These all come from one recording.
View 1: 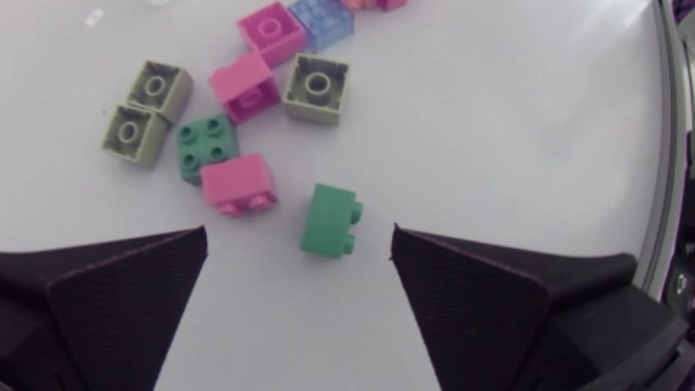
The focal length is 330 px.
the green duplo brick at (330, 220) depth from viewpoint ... 14.6cm
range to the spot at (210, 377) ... 15.8cm
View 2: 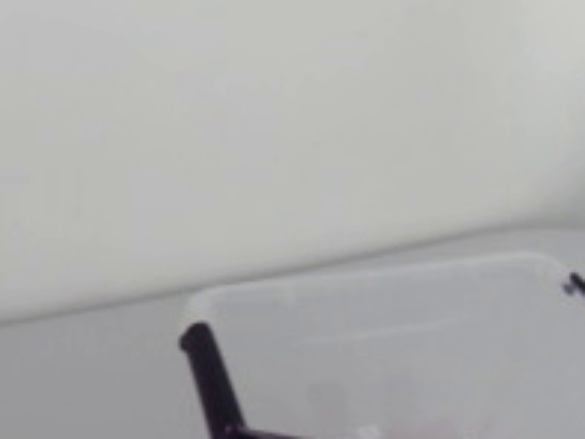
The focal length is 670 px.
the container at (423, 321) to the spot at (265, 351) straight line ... 11.7cm
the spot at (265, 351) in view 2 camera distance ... 41.4cm
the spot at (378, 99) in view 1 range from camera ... 18.9cm
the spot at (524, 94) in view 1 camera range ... 19.8cm
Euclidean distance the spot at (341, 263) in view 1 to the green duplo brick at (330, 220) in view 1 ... 3.8cm
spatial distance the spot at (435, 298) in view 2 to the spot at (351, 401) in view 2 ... 9.0cm
